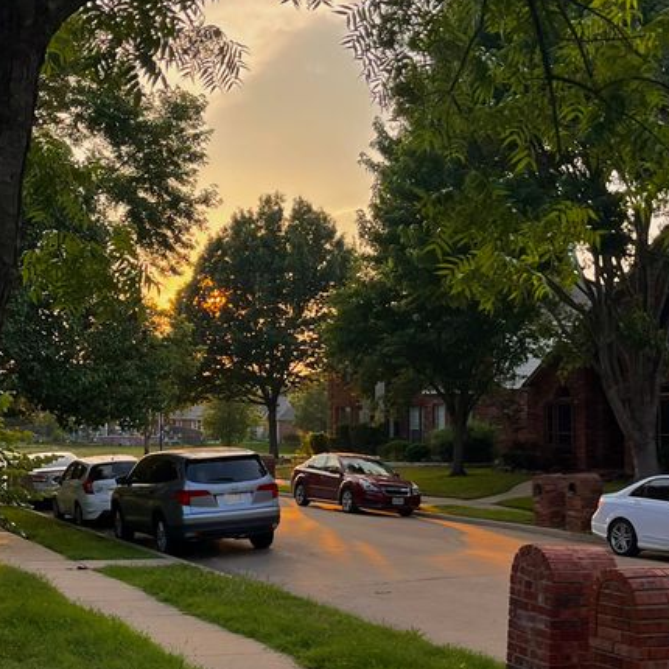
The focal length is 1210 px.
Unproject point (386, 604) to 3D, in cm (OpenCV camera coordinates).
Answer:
(57, 303, 1397)

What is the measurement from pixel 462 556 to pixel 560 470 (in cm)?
2388

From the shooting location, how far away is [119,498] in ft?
71.4

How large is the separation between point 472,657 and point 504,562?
29.1 ft

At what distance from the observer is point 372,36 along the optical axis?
5.34 m

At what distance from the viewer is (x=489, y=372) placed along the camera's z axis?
40.7 m

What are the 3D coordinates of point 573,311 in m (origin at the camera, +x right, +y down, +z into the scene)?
(5.81, -0.57, 30.16)

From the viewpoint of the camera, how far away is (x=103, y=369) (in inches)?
1018

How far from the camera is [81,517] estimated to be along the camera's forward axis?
81.6 feet

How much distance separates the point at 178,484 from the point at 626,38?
15277 mm

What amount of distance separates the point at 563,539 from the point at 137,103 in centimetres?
2012

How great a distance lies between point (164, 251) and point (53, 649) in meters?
21.7

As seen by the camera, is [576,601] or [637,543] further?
[637,543]

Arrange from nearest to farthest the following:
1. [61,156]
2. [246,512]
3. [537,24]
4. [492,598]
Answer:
[537,24]
[61,156]
[492,598]
[246,512]

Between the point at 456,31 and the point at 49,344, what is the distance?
20693mm

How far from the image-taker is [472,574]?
16.9m

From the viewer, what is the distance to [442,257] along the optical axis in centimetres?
553

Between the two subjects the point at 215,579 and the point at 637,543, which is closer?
the point at 215,579

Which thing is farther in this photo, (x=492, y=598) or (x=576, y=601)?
(x=492, y=598)

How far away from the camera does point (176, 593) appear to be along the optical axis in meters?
13.8

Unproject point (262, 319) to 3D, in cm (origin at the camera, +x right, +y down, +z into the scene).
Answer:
(-396, -81, 6629)

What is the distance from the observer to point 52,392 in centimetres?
2528

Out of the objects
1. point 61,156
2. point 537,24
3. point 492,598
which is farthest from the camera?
point 492,598
